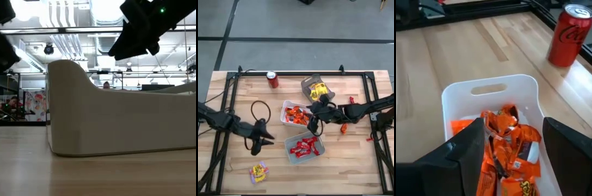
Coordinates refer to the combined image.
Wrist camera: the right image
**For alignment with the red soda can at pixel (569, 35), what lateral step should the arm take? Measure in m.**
0.123 m to the right.

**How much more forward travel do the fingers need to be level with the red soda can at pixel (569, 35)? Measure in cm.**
27.2 cm.

